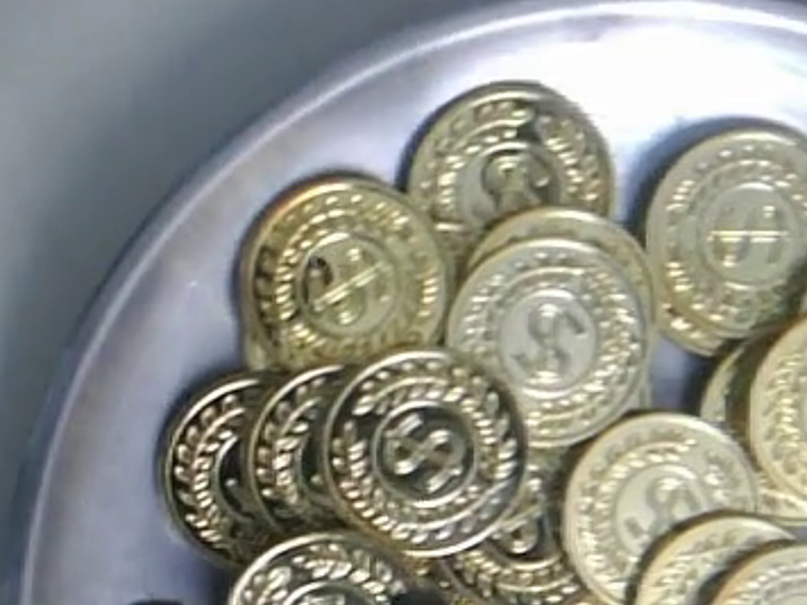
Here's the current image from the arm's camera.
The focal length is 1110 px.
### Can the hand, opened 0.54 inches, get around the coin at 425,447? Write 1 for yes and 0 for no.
0

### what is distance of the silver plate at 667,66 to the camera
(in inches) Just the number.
7.2

